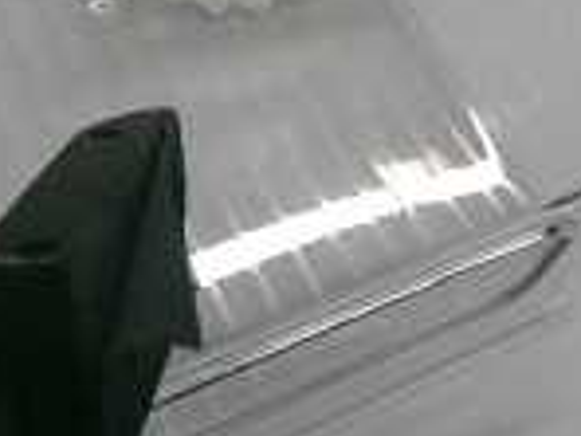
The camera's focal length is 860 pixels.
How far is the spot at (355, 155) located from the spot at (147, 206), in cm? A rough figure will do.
roughly 12 cm
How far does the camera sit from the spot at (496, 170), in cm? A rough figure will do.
21 cm, roughly.
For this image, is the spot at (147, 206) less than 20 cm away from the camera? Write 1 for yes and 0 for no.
1
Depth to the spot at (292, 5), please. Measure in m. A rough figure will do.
Close to 0.23 m.
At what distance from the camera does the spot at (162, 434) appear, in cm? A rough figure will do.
The camera is 18 cm from the spot at (162, 434).
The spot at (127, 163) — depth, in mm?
Roughly 97 mm from the viewpoint.
